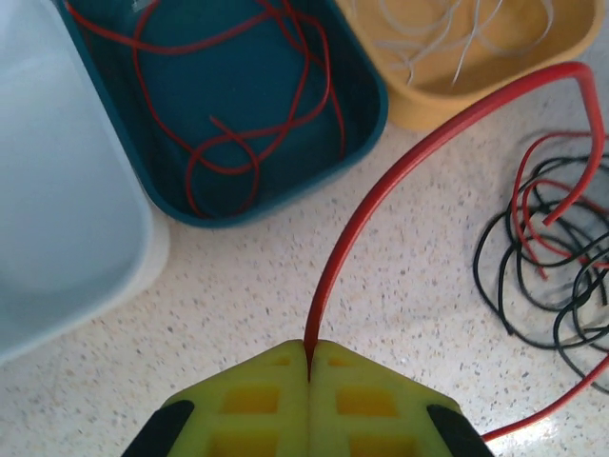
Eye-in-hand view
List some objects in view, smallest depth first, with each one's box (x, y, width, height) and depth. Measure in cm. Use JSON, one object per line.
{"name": "black wire", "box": [473, 155, 136, 223], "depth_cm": 26.8}
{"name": "white plastic bin", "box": [0, 0, 168, 363], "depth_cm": 28.3}
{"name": "yellow plastic bin", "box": [336, 0, 268, 130], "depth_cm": 29.8}
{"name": "white wire", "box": [375, 0, 180, 86], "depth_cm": 29.9}
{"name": "teal plastic bin", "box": [59, 0, 329, 228], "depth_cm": 30.2}

